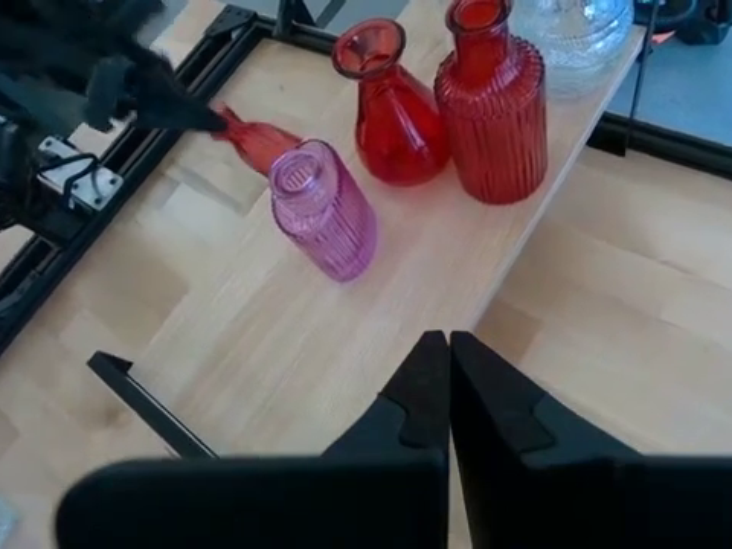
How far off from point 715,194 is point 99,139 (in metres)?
0.78

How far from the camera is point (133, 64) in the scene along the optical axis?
40.0 cm

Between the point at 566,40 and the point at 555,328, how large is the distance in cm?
23.5

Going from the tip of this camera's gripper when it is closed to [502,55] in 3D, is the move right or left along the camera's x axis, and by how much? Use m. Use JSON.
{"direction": "right", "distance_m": 0.045}

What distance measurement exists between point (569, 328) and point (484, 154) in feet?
0.70

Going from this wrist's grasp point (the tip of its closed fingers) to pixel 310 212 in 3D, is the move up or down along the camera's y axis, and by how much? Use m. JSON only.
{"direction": "up", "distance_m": 0.052}

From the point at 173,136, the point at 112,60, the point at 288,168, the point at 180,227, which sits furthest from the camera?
the point at 173,136

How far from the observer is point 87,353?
1.926 ft

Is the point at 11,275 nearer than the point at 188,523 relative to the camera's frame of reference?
No

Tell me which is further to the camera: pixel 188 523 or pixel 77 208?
pixel 77 208

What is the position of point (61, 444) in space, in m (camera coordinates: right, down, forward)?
(-0.320, 0.180, 0.546)

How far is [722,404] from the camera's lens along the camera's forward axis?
1.158 feet

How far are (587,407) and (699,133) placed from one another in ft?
4.12

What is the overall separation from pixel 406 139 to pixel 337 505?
28.8cm

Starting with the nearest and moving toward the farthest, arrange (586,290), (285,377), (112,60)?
(285,377) → (112,60) → (586,290)

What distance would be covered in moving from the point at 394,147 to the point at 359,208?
44 mm

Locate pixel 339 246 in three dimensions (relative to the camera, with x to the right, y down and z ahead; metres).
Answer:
(-0.016, -0.017, 0.304)

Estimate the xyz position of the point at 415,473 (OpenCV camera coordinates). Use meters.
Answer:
(0.004, 0.014, 0.035)

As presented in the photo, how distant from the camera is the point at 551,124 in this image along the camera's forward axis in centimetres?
32.9

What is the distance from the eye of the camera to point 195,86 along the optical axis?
69.6cm

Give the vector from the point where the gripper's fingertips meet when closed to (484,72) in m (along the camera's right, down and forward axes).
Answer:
(0.038, -0.114, 0.122)

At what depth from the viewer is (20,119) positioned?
5.854 feet

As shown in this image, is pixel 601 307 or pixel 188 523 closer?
pixel 188 523

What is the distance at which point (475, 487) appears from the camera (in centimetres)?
8.5

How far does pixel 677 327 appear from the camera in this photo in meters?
0.38

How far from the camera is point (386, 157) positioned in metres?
0.32

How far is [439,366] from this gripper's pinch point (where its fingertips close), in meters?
0.03
